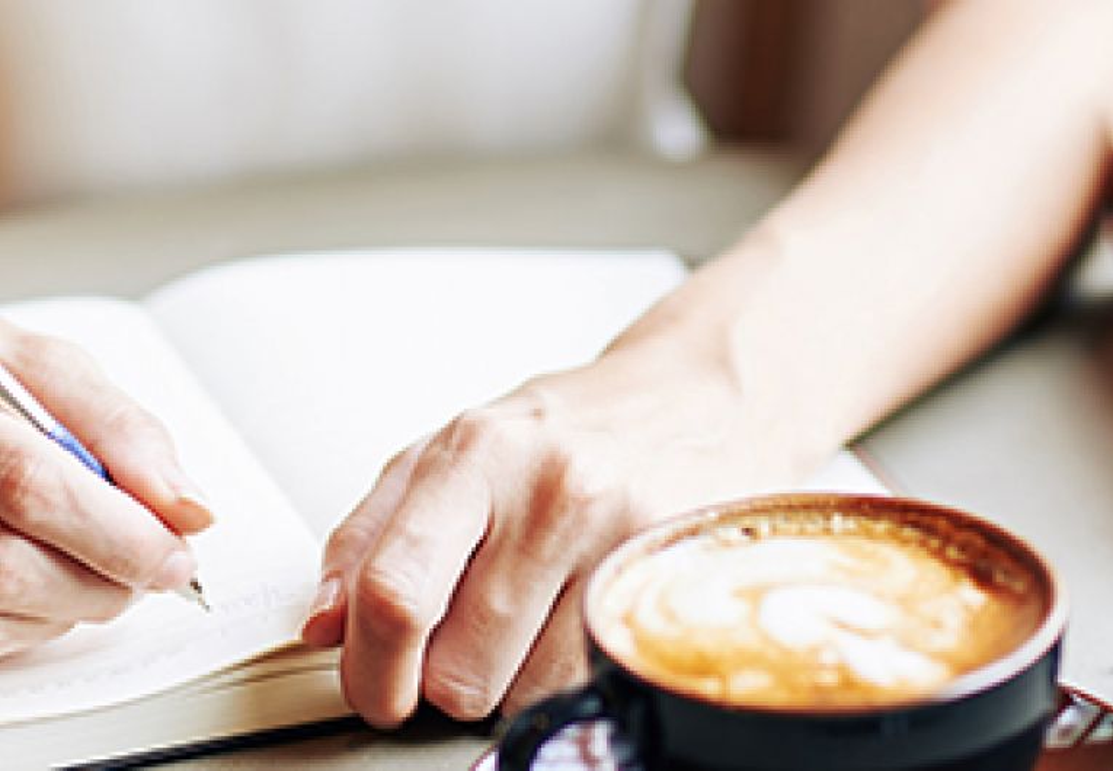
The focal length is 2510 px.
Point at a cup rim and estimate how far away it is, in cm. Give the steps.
Position in the image: (857, 505)
Endpoints: (595, 570), (1067, 618)
Span in the image = √((1067 - 595)² + (618 - 570)²) = 474 px
Real span ≈ 9.4 cm
Depth = focal length · real span / span in the image = 2510 · 9.4 / 474 = 49.8 cm
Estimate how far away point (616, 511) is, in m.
0.586
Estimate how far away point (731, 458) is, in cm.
63.8
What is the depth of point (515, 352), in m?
0.757
